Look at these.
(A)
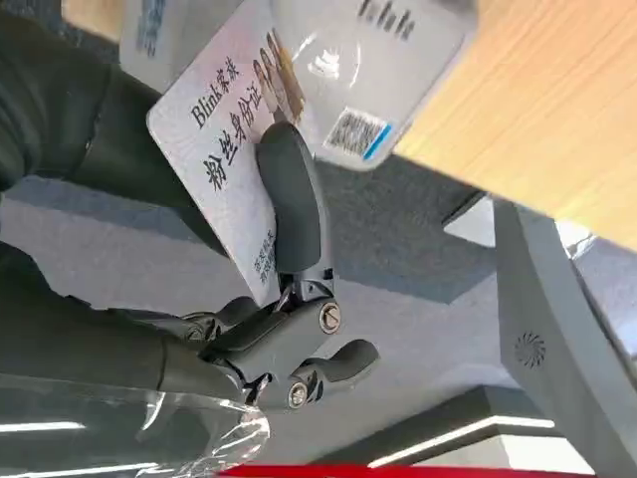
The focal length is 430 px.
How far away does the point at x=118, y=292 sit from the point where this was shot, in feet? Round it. 5 feet.
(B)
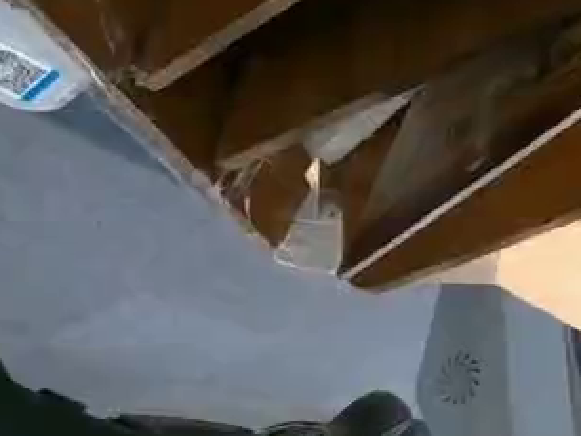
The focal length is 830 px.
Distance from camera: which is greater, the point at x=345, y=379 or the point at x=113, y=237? The point at x=345, y=379.
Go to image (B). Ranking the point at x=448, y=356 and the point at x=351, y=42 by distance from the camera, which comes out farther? The point at x=448, y=356.
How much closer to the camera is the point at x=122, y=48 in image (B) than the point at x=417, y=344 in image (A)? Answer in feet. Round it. 7 feet.
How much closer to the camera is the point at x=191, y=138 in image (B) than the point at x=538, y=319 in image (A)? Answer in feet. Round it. 3 feet.
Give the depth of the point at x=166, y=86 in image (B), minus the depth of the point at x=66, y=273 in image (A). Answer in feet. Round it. -4 feet.
